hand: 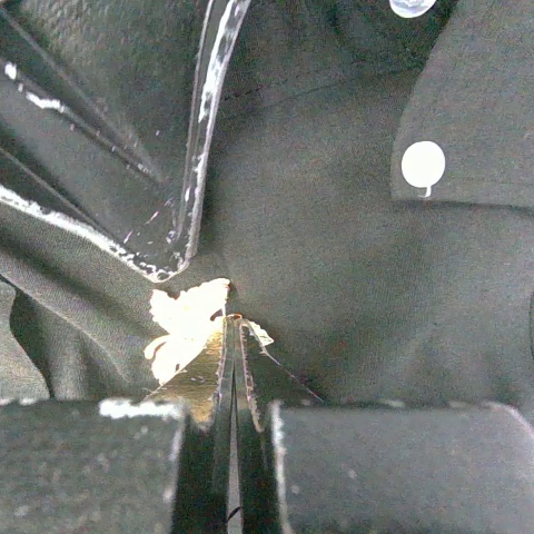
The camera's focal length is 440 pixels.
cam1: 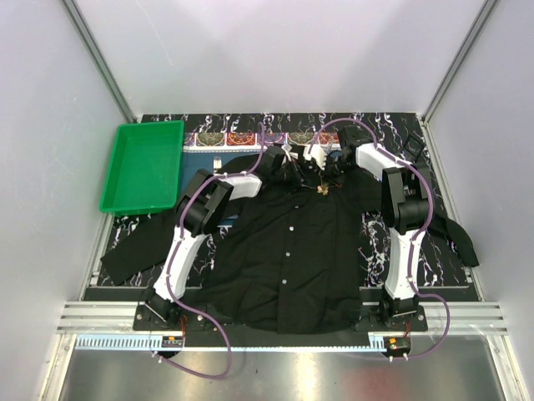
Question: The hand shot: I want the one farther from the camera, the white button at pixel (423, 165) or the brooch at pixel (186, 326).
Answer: The brooch

